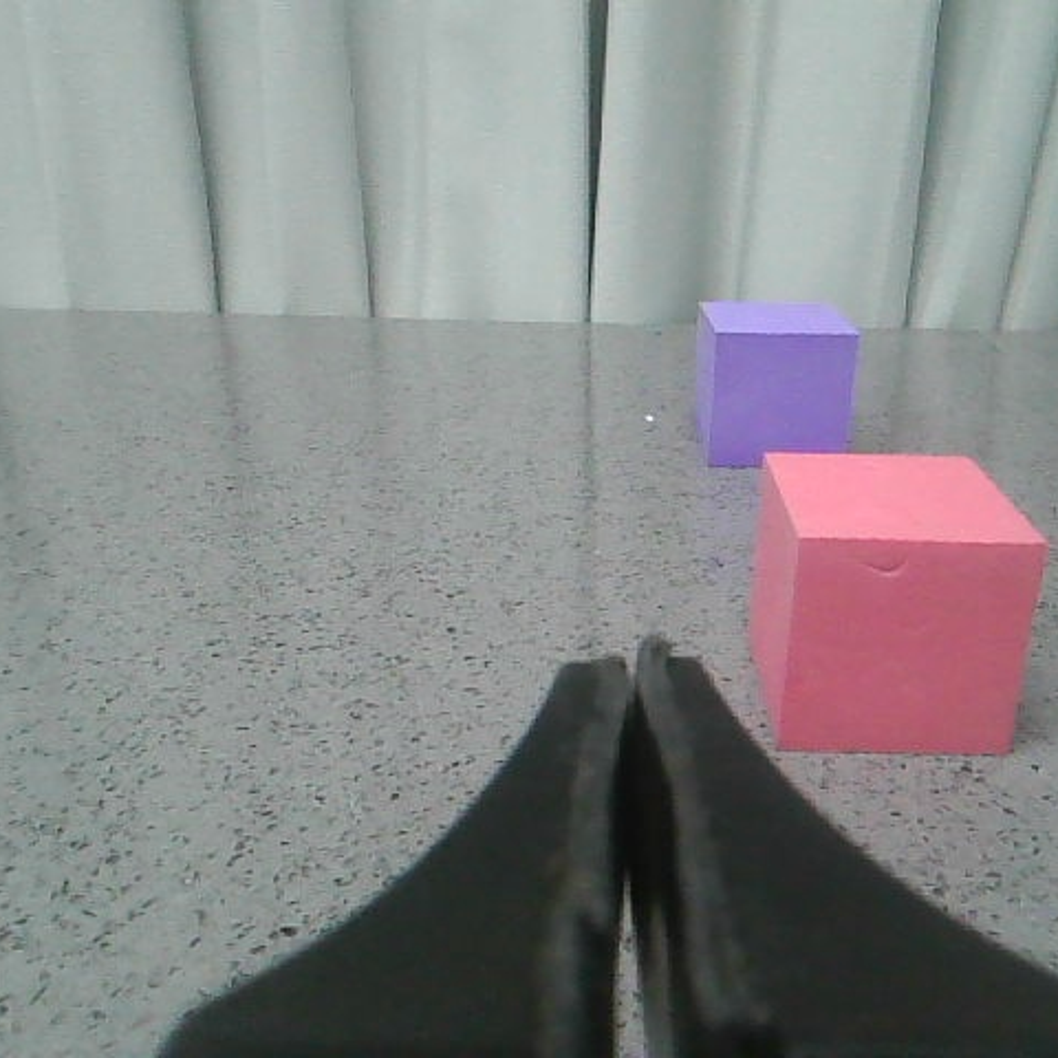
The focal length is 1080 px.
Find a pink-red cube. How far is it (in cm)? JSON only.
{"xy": [898, 571], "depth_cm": 25.6}
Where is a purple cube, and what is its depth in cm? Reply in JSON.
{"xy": [774, 362], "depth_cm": 44.9}
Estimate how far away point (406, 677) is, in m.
0.30
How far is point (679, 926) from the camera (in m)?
0.08
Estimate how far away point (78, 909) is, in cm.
21.8
